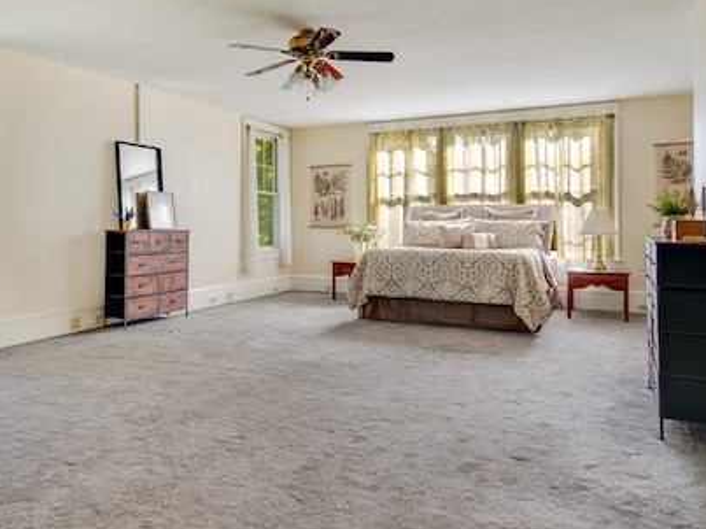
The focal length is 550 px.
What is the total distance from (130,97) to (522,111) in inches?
197

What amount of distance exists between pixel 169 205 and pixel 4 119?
2020 mm

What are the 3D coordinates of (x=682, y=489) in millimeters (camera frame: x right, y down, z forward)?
(1282, 881, 2312)

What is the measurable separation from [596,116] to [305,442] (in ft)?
20.2

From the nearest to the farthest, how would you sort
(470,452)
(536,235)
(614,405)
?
(470,452)
(614,405)
(536,235)

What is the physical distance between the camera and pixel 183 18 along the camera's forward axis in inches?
154

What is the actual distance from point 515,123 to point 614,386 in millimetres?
4609

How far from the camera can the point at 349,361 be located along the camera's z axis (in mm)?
4318

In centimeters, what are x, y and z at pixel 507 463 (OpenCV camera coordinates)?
(67, 87, 251)

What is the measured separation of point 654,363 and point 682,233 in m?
0.71

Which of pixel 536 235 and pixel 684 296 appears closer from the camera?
pixel 684 296

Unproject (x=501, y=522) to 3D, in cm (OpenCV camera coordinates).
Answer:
(51, 90, 201)

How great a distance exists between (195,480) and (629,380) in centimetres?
301

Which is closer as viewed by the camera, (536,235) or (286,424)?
(286,424)

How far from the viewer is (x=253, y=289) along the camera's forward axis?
7.99 metres

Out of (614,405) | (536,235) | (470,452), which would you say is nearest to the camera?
(470,452)

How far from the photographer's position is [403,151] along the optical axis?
26.6 feet

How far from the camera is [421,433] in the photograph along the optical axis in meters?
2.84

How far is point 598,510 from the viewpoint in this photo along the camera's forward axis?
2.12 meters

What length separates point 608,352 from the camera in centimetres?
475

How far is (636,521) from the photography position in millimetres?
2056

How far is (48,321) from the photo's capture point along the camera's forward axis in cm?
498

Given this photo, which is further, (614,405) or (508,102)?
(508,102)
